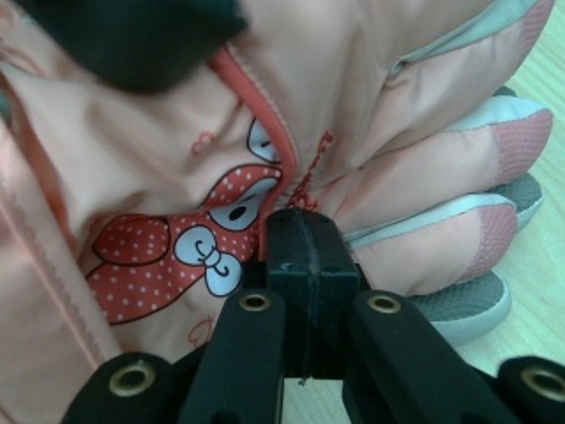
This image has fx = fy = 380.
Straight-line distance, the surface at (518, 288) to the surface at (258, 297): 108 mm.
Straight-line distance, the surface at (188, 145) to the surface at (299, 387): 75 mm.
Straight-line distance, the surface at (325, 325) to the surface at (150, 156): 48 mm.
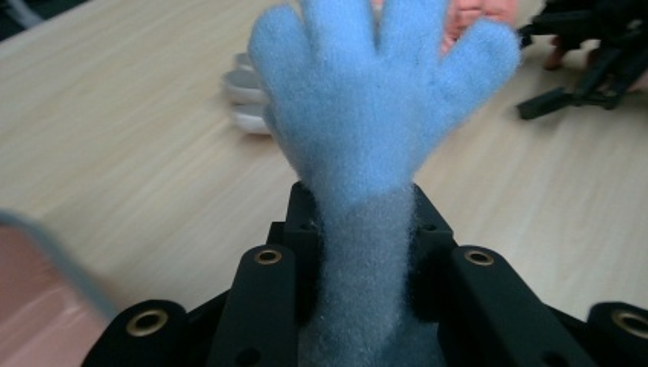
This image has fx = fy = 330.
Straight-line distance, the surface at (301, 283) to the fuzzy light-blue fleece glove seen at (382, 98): 51 mm.
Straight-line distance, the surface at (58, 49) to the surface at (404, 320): 410 mm.
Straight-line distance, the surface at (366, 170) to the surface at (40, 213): 274 mm.
